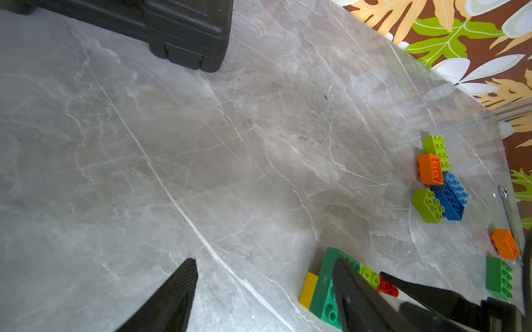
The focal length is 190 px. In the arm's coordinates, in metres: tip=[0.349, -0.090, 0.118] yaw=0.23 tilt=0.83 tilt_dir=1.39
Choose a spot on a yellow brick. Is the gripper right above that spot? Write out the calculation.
Yellow brick: pixel (309, 287)
Spot straight below the gripper: (222, 245)
Error right in the image ≈ 0.097 m
Error up in the image ≈ -0.044 m
Image right, in the arm's axes = (cos(yaw), sin(yaw)) = (cos(0.23), sin(0.23)) = (0.974, 0.228)
Image up, in the arm's axes = (-sin(yaw), cos(yaw)) = (-0.228, 0.974)
Move = error right · image right + error up · image up = 0.097 · (0.974, 0.228) + (-0.044) · (-0.228, 0.974) = (0.105, -0.021) m
New position = tip + move = (0.349, -0.090) + (0.105, -0.021) = (0.454, -0.111) m
Distance to move = √(0.105² + (-0.021)²) = 0.107 m
Lined up (within 0.02 m)? 0.107 ≥ 0.02, so no
